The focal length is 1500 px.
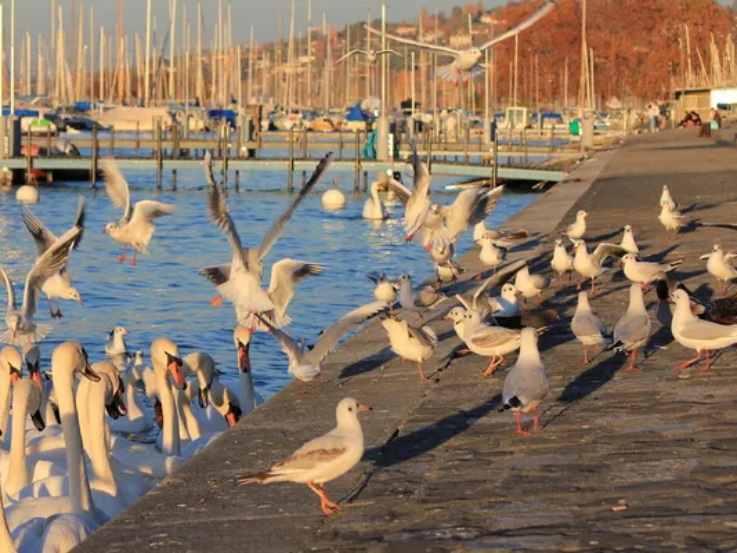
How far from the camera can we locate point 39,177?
167 ft

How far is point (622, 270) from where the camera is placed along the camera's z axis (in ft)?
48.3

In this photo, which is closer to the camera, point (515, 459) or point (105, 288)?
point (515, 459)

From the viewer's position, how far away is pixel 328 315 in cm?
2035

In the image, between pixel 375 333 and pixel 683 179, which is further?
pixel 683 179

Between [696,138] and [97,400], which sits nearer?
[97,400]

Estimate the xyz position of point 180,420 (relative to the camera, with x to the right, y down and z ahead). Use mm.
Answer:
(-1506, 1157, 11968)

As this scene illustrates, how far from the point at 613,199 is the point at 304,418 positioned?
16504mm

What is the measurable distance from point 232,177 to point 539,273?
42414 millimetres

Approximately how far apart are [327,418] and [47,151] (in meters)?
49.1

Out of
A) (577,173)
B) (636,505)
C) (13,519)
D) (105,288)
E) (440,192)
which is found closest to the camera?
(636,505)

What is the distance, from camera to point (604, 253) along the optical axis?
46.0 ft

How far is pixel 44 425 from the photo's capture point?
39.7 feet

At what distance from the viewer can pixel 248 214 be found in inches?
1562

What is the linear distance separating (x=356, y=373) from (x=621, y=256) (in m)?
5.13

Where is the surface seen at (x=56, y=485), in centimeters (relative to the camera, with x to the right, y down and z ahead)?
(-184, 123, 880)

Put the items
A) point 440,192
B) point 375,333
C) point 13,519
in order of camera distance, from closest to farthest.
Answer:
point 13,519 → point 375,333 → point 440,192

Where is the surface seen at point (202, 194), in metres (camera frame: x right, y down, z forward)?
(-5.24, -2.60, 47.22)

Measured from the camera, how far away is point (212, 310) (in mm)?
21195

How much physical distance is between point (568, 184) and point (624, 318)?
65.7ft

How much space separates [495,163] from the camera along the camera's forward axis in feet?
141

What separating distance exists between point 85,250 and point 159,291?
683 centimetres

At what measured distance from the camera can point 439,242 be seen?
715 inches
